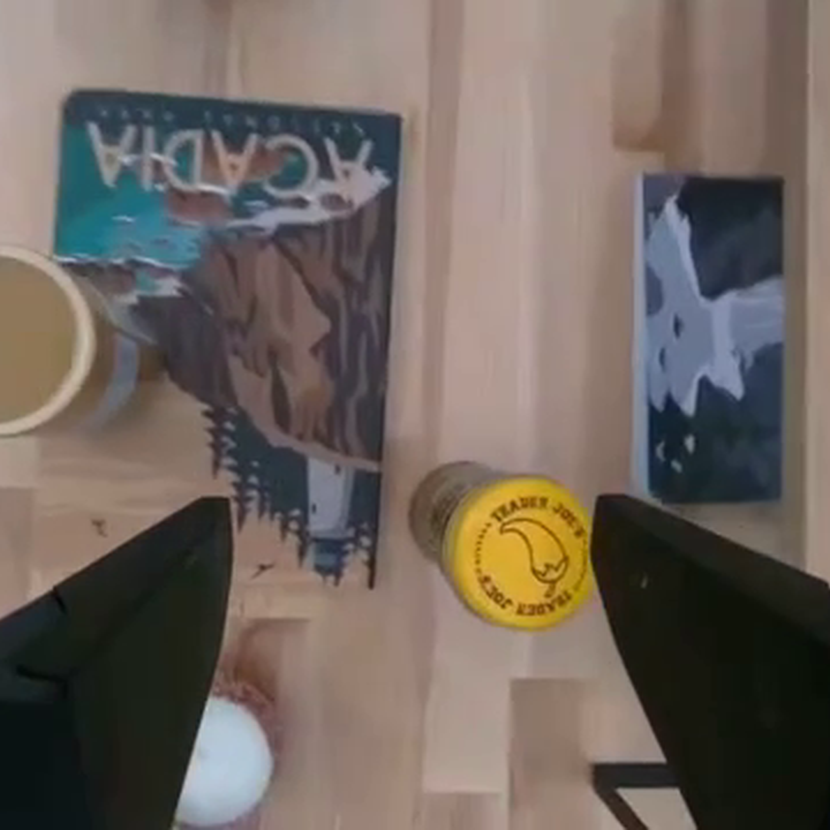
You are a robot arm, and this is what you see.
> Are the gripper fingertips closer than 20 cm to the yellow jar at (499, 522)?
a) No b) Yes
b)
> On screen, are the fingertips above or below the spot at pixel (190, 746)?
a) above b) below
a)
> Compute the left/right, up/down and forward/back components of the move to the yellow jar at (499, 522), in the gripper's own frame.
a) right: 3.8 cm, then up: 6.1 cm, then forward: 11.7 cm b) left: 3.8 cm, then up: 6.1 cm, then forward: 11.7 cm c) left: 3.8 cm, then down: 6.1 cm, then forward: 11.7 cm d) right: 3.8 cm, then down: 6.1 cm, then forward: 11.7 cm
d)
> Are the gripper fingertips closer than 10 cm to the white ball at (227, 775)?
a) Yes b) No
b)
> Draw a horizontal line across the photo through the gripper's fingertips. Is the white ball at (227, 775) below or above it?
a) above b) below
b)
